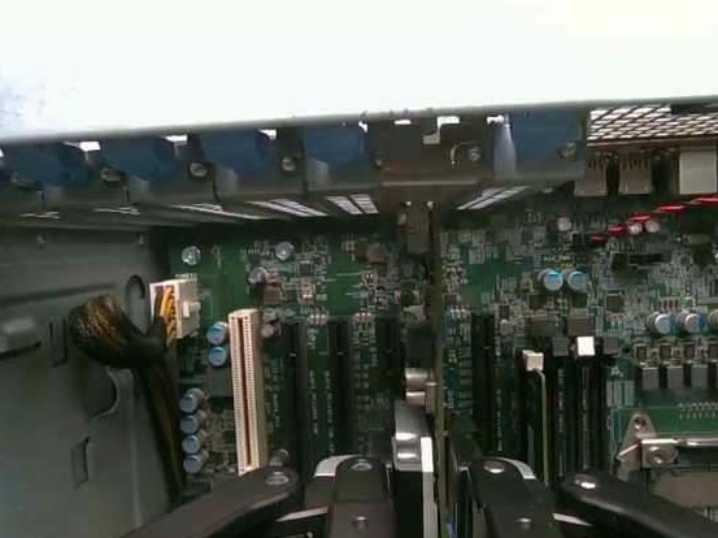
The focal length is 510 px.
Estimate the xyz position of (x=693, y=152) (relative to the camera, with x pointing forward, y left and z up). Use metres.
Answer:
(0.184, -0.125, 0.043)

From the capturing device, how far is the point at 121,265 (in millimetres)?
204

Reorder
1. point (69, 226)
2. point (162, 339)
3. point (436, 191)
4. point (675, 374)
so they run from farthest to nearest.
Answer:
point (675, 374)
point (162, 339)
point (69, 226)
point (436, 191)

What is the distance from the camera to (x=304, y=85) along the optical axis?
72 mm

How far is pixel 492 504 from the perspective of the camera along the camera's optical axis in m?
0.090

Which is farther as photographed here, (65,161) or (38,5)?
(65,161)

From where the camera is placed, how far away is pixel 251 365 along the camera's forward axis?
0.214 m

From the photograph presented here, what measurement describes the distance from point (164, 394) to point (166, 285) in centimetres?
4.8

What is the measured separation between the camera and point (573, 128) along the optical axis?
10.8cm

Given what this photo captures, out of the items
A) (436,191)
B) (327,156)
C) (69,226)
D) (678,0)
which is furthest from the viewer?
(69,226)

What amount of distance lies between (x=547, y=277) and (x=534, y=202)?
0.107 feet

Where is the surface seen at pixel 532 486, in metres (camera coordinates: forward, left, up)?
(0.100, -0.035, -0.043)

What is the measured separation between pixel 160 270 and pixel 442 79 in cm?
19.1

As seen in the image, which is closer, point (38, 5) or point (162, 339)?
point (38, 5)

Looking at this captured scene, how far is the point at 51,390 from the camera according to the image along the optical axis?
0.529ft

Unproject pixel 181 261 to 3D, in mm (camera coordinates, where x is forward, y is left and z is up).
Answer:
(229, 79, 3)

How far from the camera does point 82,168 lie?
4.45 inches

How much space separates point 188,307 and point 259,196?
0.347 feet

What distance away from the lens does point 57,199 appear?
0.388ft

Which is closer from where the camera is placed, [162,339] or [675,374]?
[162,339]

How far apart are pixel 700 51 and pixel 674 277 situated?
17.4 cm

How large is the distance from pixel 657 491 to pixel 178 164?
0.232 m

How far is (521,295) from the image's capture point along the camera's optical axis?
219 millimetres
